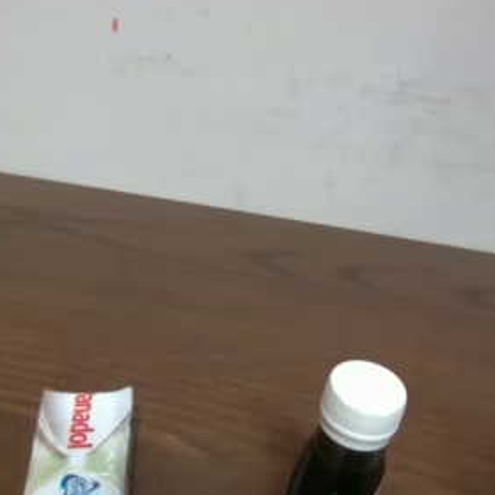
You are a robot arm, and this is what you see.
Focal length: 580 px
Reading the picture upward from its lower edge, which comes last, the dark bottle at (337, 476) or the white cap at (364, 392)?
The white cap
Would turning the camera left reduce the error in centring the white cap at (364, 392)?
No
